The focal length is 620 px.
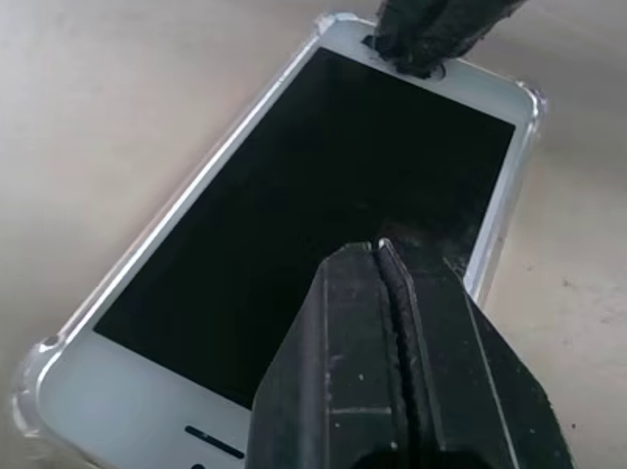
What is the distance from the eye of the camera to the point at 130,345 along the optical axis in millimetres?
102

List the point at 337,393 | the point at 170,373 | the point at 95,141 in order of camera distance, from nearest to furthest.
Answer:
the point at 337,393 < the point at 170,373 < the point at 95,141

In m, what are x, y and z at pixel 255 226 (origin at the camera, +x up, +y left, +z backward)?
(0.001, 0.011, -0.119)

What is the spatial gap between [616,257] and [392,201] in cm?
5.2

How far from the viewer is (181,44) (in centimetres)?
15.2

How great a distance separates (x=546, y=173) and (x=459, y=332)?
89mm

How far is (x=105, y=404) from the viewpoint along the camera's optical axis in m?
0.095

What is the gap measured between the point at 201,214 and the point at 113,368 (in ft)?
0.113

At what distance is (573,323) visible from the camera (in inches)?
4.76

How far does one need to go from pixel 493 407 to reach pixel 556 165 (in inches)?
3.94

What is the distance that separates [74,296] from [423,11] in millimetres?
91

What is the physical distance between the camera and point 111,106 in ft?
0.448

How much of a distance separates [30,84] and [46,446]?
8.2cm

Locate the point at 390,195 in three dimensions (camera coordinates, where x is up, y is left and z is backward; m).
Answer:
(0.008, -0.016, -0.128)

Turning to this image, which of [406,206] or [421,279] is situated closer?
[421,279]

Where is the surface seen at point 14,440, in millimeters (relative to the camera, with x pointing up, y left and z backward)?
(-31, 45, -93)

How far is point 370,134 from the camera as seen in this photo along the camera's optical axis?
0.136 m

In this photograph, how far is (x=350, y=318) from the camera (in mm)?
72

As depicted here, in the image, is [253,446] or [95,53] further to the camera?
[95,53]

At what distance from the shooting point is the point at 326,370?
0.209 feet

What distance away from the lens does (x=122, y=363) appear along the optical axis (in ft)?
0.326

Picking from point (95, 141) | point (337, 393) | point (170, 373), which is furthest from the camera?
point (95, 141)

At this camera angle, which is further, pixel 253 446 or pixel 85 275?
pixel 85 275
